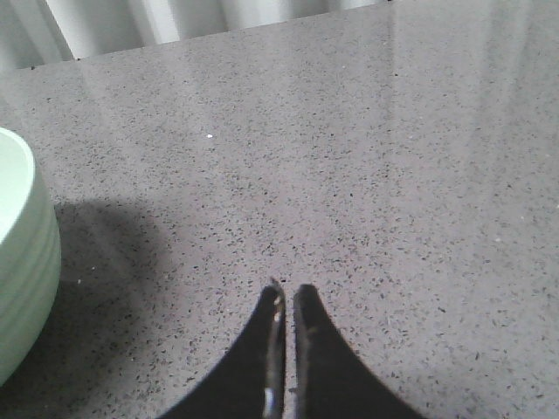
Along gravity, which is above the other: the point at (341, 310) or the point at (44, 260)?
the point at (44, 260)
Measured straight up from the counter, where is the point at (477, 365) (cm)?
0.0 centimetres
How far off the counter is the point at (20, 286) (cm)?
7.0 centimetres
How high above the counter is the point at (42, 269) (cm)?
6.4 centimetres
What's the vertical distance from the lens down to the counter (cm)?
20.8 centimetres
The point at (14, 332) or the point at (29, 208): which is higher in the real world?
the point at (29, 208)
